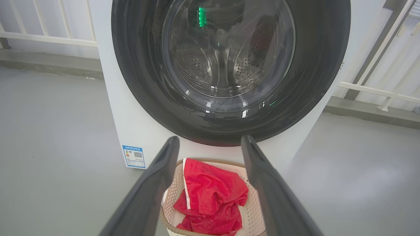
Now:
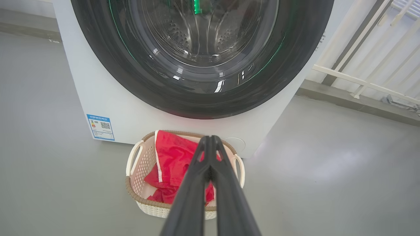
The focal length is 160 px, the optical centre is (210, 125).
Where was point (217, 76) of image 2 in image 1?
[240, 106]
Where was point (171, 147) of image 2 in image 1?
[198, 174]
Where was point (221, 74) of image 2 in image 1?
[244, 104]
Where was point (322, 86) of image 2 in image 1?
[345, 101]
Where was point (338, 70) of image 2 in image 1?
[361, 84]
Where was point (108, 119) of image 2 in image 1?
[141, 149]
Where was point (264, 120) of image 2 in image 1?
[289, 144]
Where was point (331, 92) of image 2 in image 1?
[355, 106]
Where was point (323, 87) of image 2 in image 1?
[346, 102]
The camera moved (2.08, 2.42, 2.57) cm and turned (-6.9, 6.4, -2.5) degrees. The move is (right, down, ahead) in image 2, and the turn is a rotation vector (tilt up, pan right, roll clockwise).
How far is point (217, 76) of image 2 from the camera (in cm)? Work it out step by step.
Same point in image 1: (240, 106)
Lens distortion: small
Corrected for the turn = (240, 106) rotated by (6.9, -6.4, 2.5) degrees = (223, 87)
Parallax in y = 87 − 76 = 11 px
Pixels from centre = 87 − 125 = -38 px
Depth = (focal length × move down − pixels from centre × move ahead) / parallax = (160 × 2.42 − (-38) × 2.57) / 11 = (387.2 − (-97.66)) / 11 = 484.86 / 11 = 44.1 cm
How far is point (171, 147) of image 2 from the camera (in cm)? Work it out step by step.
Same point in image 1: (198, 174)
Lens distortion: small
Corrected for the turn = (198, 174) rotated by (6.9, -6.4, 2.5) degrees = (179, 153)
Parallax in x = 179 − 171 = 8 px, too small to triangulate
Depth ≈ 48.3 cm
